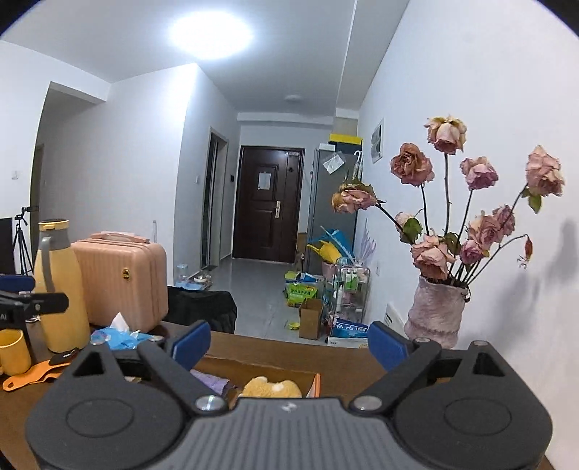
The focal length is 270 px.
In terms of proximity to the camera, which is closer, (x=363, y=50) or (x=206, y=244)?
(x=363, y=50)

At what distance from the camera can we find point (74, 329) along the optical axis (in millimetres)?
463

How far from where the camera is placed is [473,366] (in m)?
0.07

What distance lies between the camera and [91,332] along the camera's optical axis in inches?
21.65

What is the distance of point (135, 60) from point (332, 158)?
2.60 metres

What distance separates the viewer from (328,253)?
8.729 ft

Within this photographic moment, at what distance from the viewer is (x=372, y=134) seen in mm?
2295

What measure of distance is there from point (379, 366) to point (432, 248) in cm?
35.8

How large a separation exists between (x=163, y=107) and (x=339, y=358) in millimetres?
3062

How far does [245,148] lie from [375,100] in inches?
113.51

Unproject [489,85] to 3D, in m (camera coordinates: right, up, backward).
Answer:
(0.590, 0.522, -0.500)

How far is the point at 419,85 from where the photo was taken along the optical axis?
1073mm

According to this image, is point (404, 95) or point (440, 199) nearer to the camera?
point (440, 199)

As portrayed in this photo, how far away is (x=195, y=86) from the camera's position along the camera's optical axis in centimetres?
246.4

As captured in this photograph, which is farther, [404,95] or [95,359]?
[404,95]

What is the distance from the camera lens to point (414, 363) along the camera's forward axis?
73 mm

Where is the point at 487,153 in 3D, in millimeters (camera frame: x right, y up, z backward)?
(574, 315, -584)

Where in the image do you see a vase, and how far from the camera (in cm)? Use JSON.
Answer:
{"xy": [434, 311], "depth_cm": 49.4}

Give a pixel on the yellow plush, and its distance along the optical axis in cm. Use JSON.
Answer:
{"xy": [271, 388], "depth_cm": 42.6}
